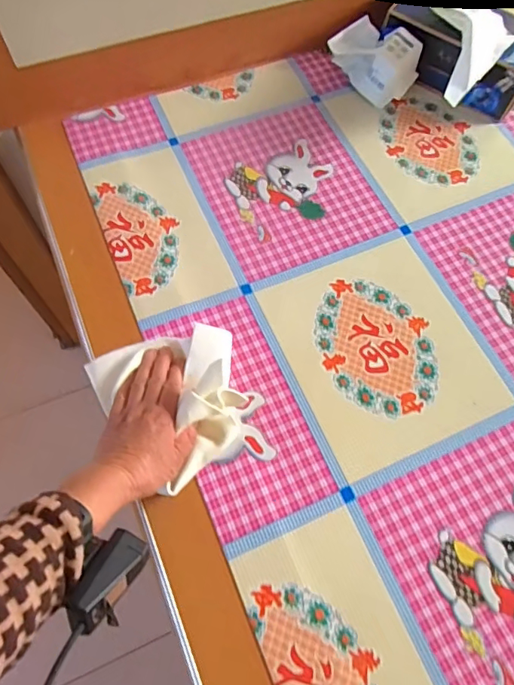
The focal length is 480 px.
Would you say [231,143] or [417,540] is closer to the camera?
[417,540]

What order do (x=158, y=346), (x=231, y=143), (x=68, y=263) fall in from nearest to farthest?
(x=158, y=346), (x=68, y=263), (x=231, y=143)

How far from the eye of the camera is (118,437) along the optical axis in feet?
1.55

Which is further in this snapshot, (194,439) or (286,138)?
(286,138)

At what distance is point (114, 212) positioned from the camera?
639 millimetres

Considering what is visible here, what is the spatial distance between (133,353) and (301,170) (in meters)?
0.36

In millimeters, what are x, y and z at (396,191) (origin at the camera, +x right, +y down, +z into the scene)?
(197, -214, 680)

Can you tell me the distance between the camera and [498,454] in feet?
1.73

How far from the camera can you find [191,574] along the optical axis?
0.47 meters

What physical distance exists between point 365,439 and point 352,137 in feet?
1.50

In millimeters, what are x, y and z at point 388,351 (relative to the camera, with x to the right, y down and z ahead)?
(157, 10, 573)

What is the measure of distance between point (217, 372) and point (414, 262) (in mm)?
314

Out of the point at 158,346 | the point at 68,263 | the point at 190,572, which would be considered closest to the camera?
the point at 190,572

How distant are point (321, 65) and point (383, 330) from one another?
47.8 cm

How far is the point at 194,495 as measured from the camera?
492 mm

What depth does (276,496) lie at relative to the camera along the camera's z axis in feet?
1.63

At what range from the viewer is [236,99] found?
74.3cm

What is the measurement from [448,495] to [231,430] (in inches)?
9.38

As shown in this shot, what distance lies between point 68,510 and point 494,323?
0.52 meters

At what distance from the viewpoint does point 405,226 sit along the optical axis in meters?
0.65

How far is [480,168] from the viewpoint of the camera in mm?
702

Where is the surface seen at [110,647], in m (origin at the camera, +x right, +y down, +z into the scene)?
(-0.330, 0.687, 1.079)

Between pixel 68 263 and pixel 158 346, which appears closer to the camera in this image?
pixel 158 346
